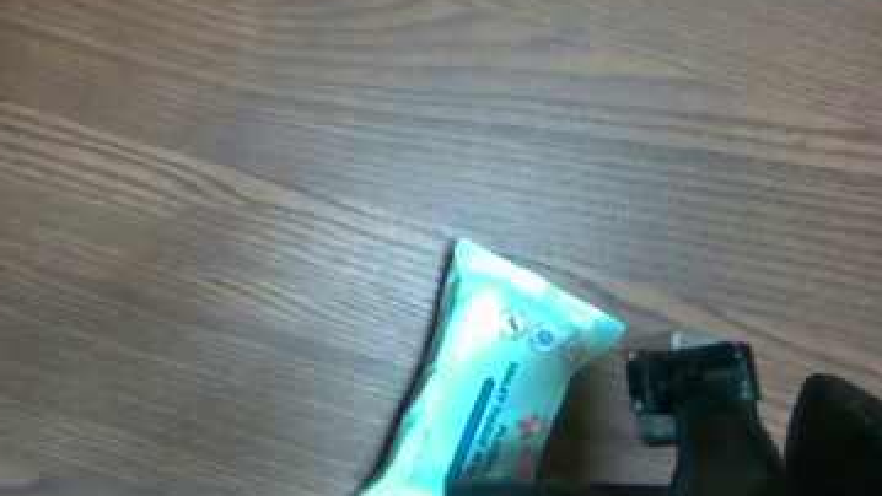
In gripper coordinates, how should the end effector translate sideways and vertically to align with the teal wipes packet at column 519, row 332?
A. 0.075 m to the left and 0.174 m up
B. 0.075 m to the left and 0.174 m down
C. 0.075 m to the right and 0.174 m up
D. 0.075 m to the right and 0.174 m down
D. 0.075 m to the right and 0.174 m down
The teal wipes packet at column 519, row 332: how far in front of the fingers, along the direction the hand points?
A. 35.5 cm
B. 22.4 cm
B. 22.4 cm
